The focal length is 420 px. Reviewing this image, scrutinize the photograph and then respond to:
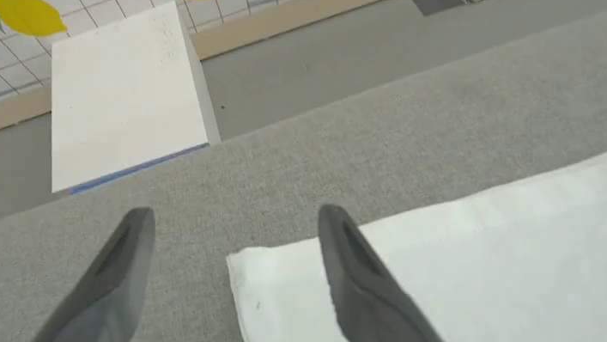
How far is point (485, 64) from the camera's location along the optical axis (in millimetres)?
284

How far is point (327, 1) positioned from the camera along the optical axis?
31.33 inches

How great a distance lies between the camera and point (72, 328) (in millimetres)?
70

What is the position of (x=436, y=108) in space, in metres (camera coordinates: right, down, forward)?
(0.076, -0.036, 0.267)

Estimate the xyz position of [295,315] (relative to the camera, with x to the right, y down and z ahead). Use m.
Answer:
(-0.004, 0.067, 0.195)

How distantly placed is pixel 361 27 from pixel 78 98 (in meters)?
0.515

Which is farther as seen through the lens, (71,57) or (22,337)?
(71,57)

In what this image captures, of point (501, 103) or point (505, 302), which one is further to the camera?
point (501, 103)

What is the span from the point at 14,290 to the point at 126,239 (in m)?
0.195

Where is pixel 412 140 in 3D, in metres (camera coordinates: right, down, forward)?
(0.060, -0.017, 0.255)

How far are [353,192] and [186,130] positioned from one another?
37.2cm

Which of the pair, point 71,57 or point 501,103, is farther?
point 71,57

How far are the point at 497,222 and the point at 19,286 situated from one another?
0.265m

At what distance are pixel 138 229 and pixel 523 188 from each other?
0.643 ft

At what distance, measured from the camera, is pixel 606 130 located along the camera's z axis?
0.814ft

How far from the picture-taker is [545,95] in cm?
26.5

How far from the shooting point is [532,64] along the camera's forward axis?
280 mm

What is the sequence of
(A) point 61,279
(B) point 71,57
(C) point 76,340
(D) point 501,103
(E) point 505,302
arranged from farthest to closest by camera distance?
(B) point 71,57 → (D) point 501,103 → (A) point 61,279 → (E) point 505,302 → (C) point 76,340

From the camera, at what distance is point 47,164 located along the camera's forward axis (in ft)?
2.382

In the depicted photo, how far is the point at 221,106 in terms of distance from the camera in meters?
0.759

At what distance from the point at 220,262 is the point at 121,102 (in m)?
0.449

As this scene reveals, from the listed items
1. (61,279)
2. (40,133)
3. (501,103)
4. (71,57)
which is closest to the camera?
(61,279)

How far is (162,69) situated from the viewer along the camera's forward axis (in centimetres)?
60.8
